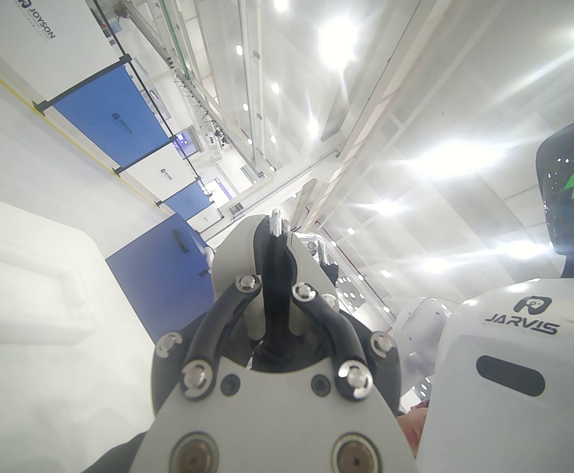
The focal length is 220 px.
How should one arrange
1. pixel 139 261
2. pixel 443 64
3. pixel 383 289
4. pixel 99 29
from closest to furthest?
pixel 139 261, pixel 99 29, pixel 443 64, pixel 383 289

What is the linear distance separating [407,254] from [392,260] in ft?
2.032

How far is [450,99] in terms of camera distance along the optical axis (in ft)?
9.455

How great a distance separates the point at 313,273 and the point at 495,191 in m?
4.390

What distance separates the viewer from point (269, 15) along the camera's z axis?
12.775 feet

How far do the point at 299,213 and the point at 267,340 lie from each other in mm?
7126

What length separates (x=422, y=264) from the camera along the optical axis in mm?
5188

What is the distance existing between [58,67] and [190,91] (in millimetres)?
5063

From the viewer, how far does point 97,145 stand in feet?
8.604

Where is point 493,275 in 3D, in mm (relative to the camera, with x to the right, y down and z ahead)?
(4104, 739, 3825)

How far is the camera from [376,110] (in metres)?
3.358

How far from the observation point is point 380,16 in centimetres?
260.0

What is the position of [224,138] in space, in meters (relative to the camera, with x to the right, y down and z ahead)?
(-1.720, -3.131, 6.761)

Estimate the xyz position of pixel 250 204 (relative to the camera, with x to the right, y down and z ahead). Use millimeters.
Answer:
(-645, -770, 5056)

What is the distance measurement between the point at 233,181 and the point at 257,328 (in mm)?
6714

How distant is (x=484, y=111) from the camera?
2565 millimetres

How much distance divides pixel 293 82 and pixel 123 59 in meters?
3.747

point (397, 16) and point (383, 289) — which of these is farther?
point (383, 289)

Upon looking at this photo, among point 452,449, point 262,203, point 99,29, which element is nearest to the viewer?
point 452,449

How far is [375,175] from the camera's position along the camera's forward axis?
192.64 inches

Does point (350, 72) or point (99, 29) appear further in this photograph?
point (350, 72)

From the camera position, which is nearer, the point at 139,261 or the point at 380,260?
the point at 139,261

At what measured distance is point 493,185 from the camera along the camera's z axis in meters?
2.953
